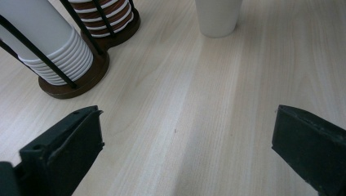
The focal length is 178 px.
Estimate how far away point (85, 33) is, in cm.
23.4
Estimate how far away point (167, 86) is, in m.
0.227
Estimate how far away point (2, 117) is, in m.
0.246
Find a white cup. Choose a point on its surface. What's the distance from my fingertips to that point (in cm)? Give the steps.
Where the fingertips would meet: pixel (188, 110), depth ≈ 11.4 cm
White cup: pixel (216, 18), depth ≈ 23.1 cm
Ahead = object depth - fingertip depth = 23.1 - 11.4 = 11.7 cm
Right of the fingertips ≈ 4.8 cm
Down from the fingertips ≈ -11.2 cm
Total distance = sqrt(ahead^2 + right^2 + down^2) = sqrt(11.7^2 + 4.8^2 + (-11.2)^2) = 16.9 cm
